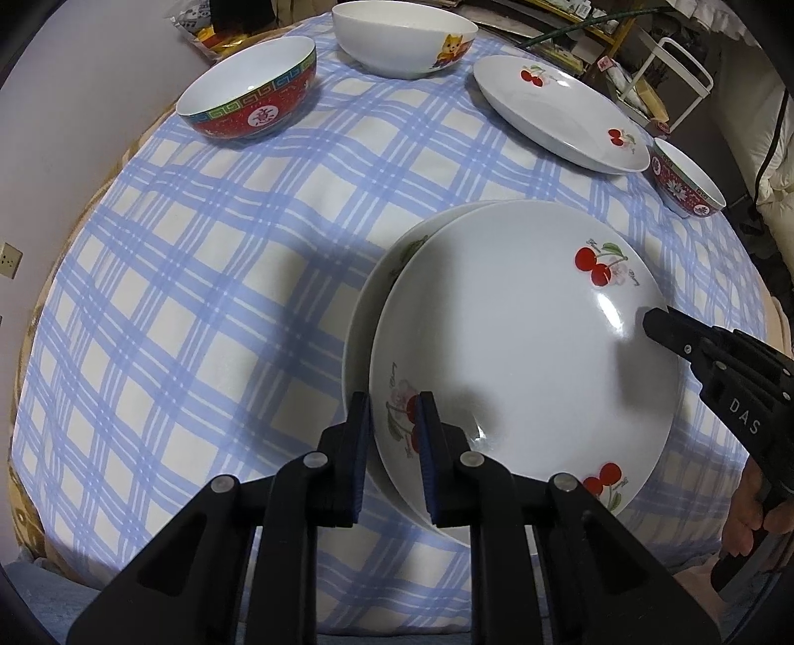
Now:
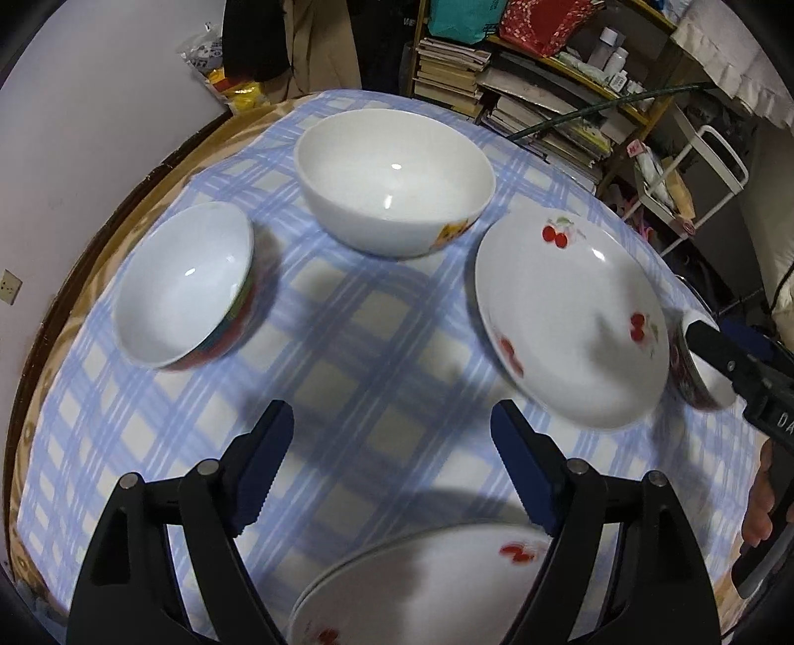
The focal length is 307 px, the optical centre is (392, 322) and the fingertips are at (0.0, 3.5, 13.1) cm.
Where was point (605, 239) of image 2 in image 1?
[573, 81]
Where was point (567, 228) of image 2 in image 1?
[541, 74]
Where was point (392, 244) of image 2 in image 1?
[406, 54]
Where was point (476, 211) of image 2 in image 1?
[468, 33]
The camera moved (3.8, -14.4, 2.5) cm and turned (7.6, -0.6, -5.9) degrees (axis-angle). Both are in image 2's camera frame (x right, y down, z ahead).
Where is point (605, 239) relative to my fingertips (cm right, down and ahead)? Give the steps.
Match in image 1: (573, 81)
Lens distortion: too large to triangulate
Depth ~ 22.5 cm
Right of the camera ~ 19.6 cm
Down from the camera ~ -7.7 cm
From the fingertips = (right, down, depth) - fingertips = (19.6, -7.7, 22.5) - (0.0, 3.5, 13.1) = (19.6, -11.2, 9.4) cm
Between the fingers? no
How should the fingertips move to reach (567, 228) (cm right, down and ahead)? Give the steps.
Match in image 1: (541, 74)
Lens distortion: too large to triangulate
Depth ~ 23.3 cm
Right of the camera ~ 15.7 cm
Down from the camera ~ -8.4 cm
From the fingertips = (right, down, depth) - fingertips = (15.7, -8.4, 23.3) - (0.0, 3.5, 13.1) = (15.7, -11.9, 10.2) cm
Between the fingers? no
